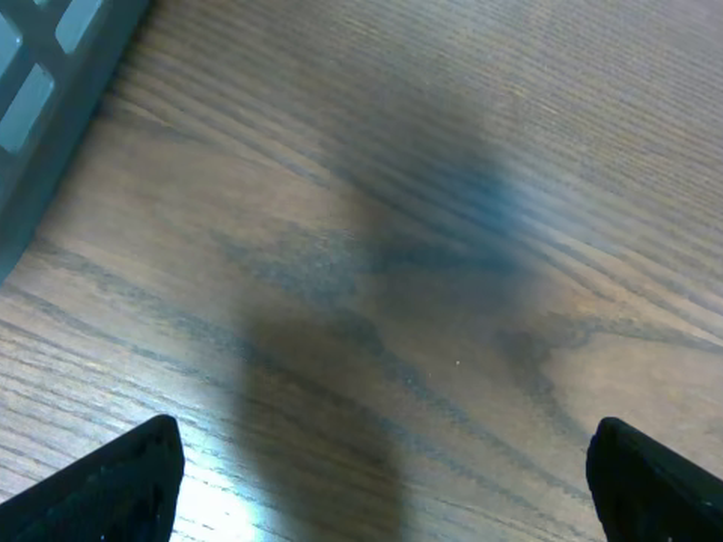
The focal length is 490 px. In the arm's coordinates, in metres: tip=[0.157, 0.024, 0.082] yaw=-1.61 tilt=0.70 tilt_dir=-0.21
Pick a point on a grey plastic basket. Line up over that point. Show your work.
Grey plastic basket: pixel (5, 60)
Spot straight below the gripper: (341, 417)
Gap right in the image ≈ -0.099 m
Gap up in the image ≈ 0.096 m
Image right, in the arm's axes = (cos(yaw), sin(yaw)) = (cos(-1.61), sin(-1.61)) = (-0.039, -0.999)
Image up, in the arm's axes = (-sin(yaw), cos(yaw)) = (0.999, -0.039)
Move = gap right · image right + gap up · image up = -0.099 · (-0.039, -0.999) + 0.096 · (0.999, -0.039) = (0.100, 0.095) m
New position = tip + move = (0.157, 0.024) + (0.100, 0.095) = (0.257, 0.119) m
Distance to move = √(0.100² + 0.095²) = 0.138 m
Lined up before moving (within 0.02 m)? 0.138 ≥ 0.02, so no
